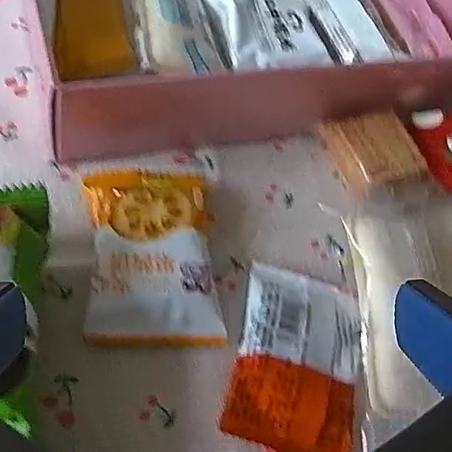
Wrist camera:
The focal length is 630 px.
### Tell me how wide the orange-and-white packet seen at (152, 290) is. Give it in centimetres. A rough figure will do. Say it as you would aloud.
Four centimetres

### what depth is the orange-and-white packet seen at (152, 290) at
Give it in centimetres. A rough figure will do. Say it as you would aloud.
Twenty-one centimetres

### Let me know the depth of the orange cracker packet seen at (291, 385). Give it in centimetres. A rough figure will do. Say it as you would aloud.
Twenty centimetres

